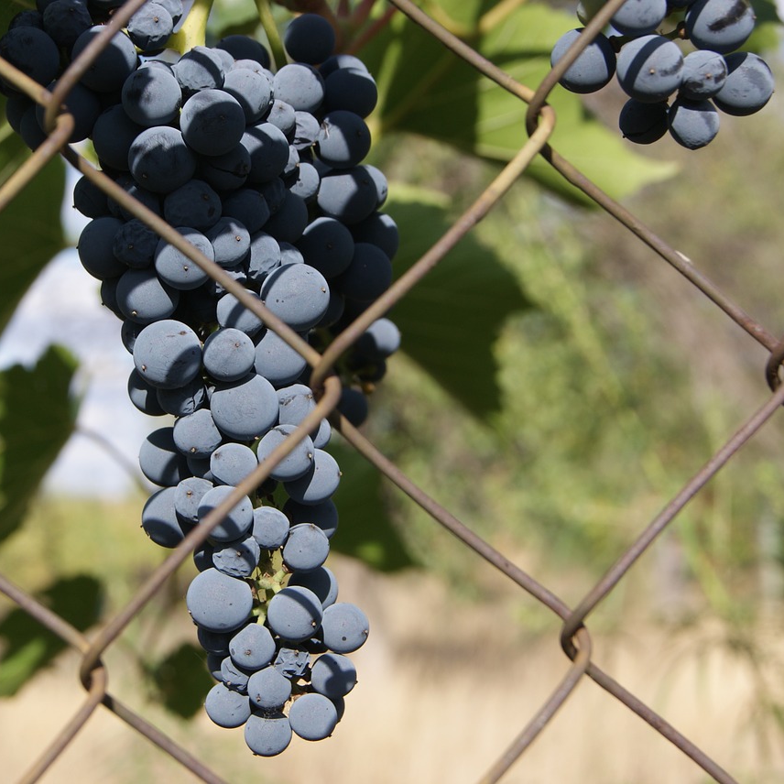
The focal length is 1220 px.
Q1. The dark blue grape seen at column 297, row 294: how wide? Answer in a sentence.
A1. For the dark blue grape seen at column 297, row 294, the width is 0.5 inches.

